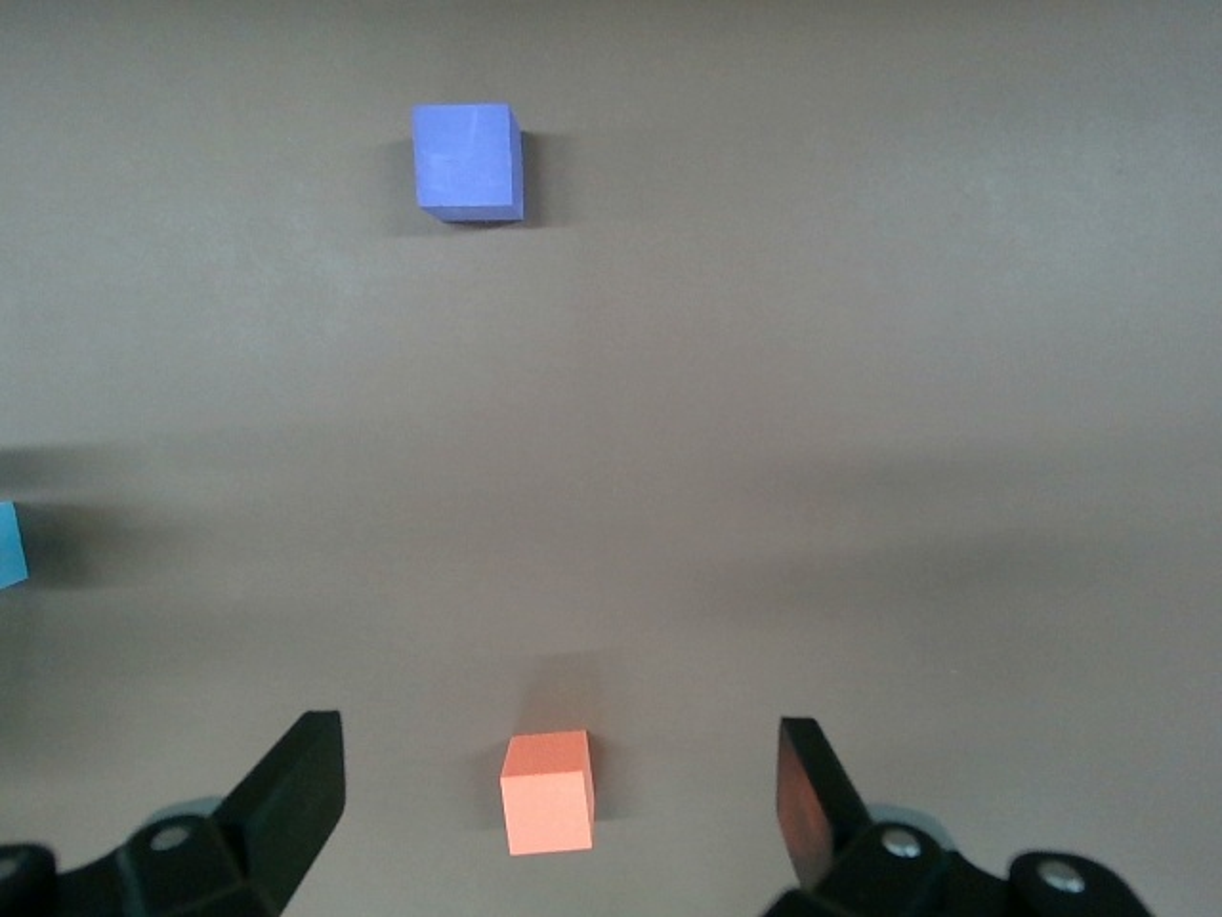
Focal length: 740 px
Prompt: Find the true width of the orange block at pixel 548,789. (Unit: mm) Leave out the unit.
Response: 70

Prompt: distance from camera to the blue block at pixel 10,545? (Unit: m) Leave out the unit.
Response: 0.541

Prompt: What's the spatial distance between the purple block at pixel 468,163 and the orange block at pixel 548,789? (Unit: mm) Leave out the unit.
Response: 431

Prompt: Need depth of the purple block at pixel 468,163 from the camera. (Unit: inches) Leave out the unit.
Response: 17.9

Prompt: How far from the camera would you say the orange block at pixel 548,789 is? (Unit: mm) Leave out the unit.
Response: 533

